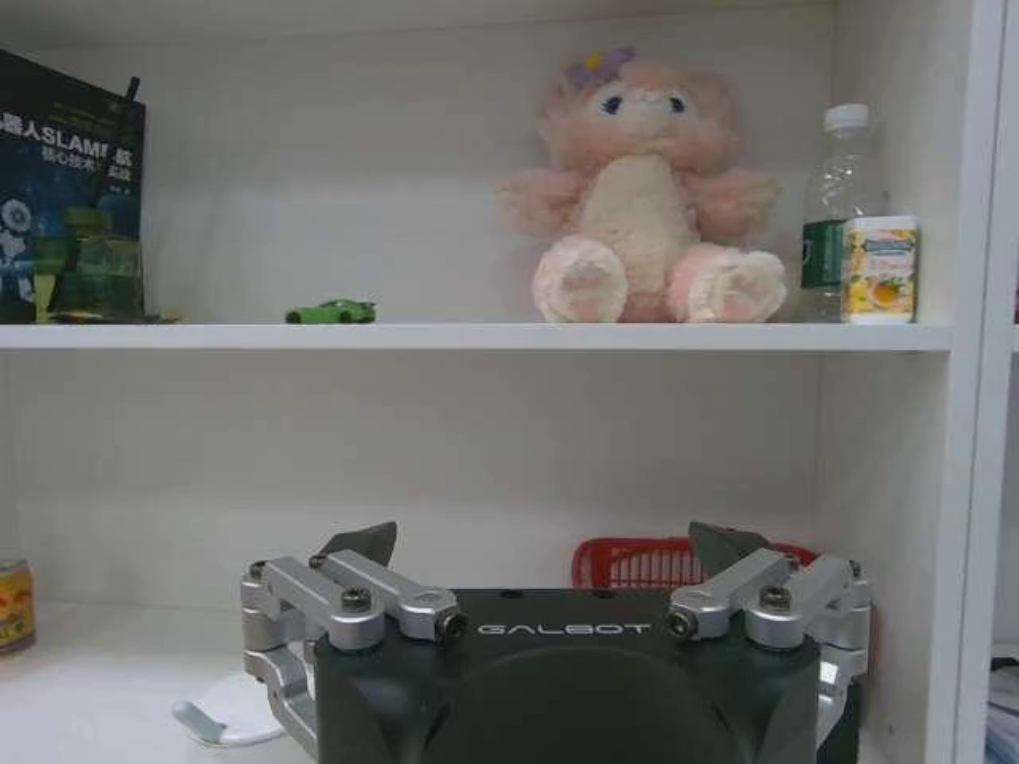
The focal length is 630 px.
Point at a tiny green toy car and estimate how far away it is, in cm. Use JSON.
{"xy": [330, 311], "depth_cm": 56.2}
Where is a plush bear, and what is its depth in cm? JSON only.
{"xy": [637, 190], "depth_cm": 54.7}
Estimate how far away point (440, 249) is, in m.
0.694
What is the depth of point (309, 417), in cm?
73.1
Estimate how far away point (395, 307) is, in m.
0.706
